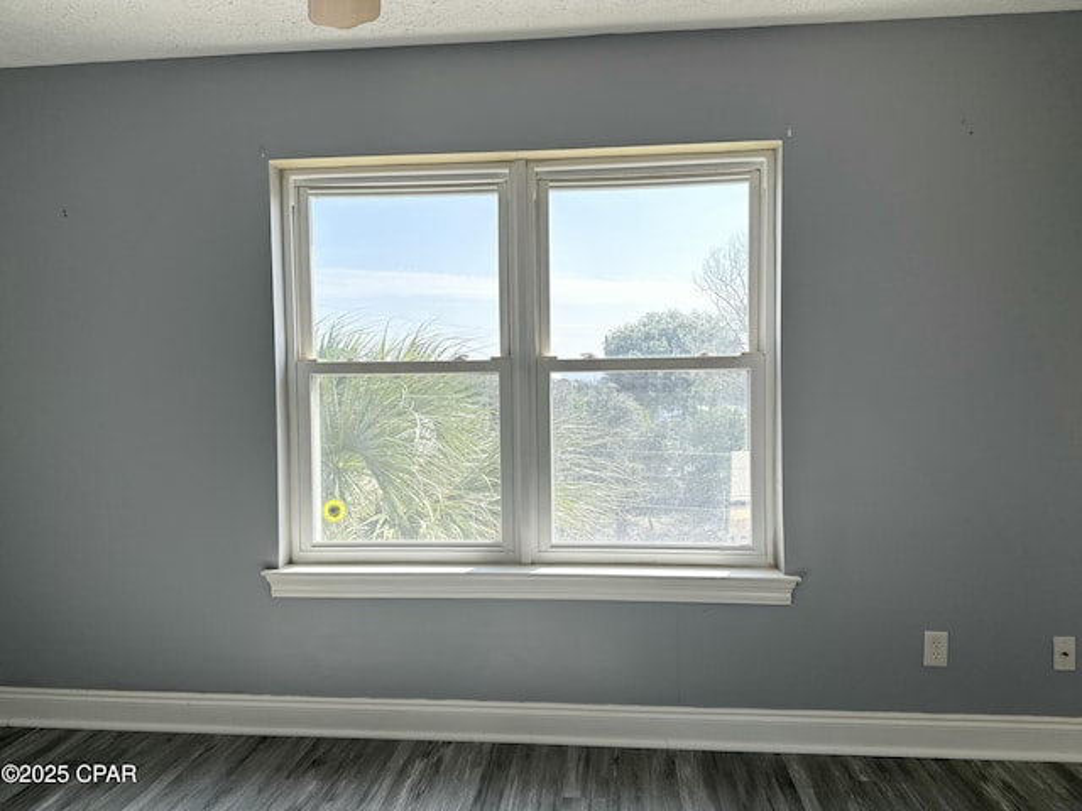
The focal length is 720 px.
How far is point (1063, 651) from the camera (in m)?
2.451
